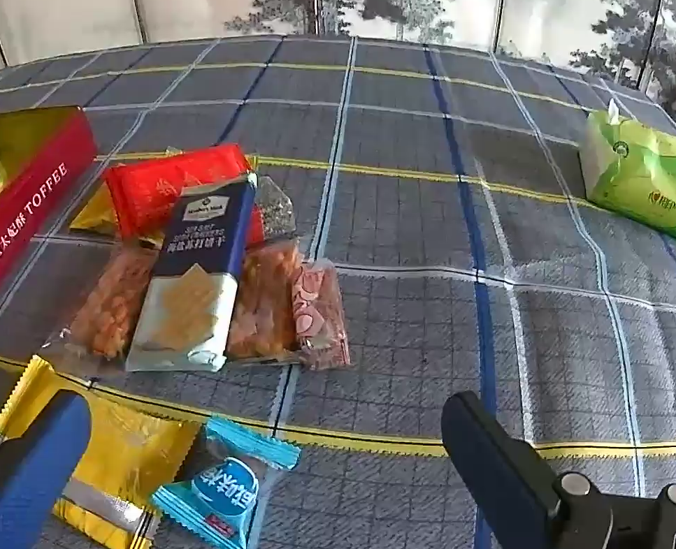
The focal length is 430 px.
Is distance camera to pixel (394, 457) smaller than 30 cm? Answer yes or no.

yes

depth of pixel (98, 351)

19.7 cm

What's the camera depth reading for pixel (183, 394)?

20.4 cm

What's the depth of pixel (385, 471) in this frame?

18.5 cm

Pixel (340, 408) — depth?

20.6 cm

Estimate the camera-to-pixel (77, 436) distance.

8.4 cm

